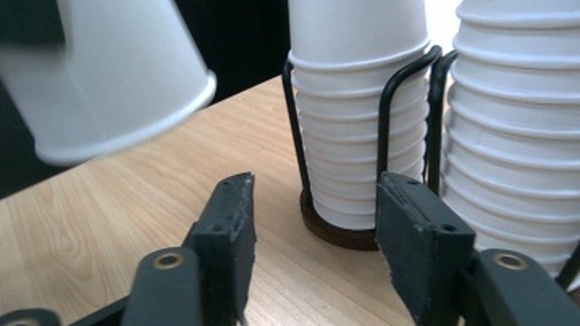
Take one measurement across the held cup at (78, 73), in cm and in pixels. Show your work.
True span ≈ 7.1 cm
Edges: (16, 105), (182, 22)
Apparent span = sqrt((182 - 16)^2 + (105 - 22)^2) = 186 px
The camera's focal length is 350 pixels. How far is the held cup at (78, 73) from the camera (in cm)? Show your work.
Distance = focal length * true span / apparent span = 350 * 7.1 / 186 = 13.4 cm
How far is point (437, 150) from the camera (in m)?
0.18
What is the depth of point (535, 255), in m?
0.17
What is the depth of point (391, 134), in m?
0.21
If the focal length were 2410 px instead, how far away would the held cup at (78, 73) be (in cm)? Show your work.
Distance = focal length * true span / apparent span = 2410 * 7.1 / 186 = 92.0 cm
